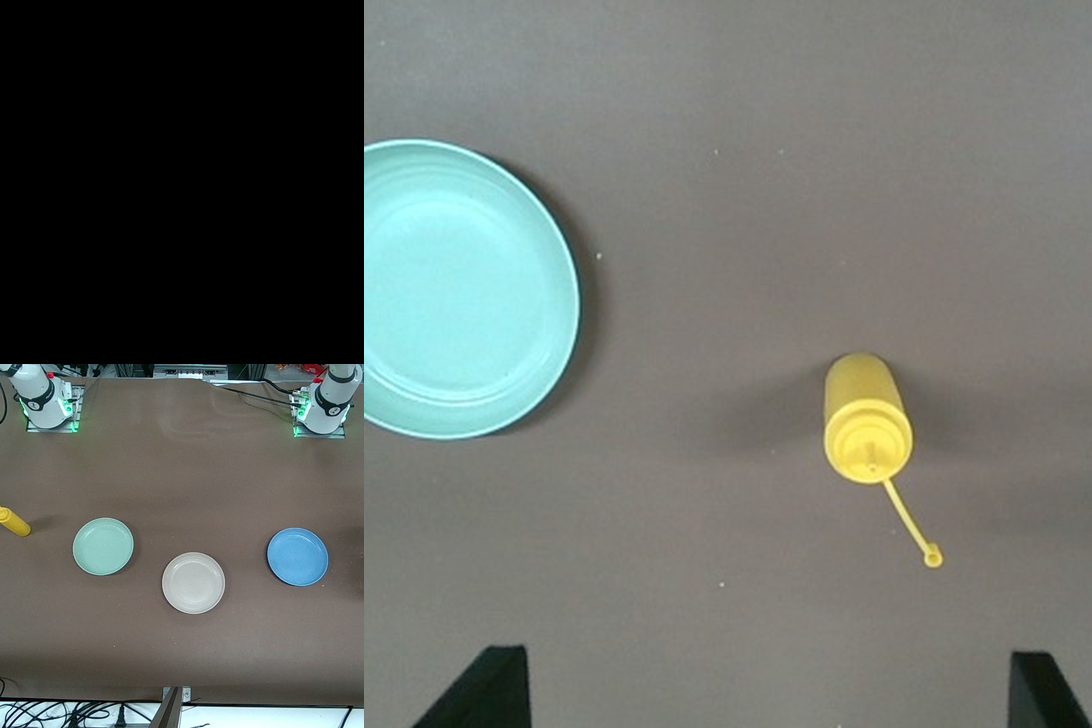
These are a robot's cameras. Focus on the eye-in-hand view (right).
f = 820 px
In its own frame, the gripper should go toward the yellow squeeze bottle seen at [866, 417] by 1.3 inches to the right and 0.2 inches up.
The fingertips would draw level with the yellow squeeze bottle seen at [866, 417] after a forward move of 10.7 inches.
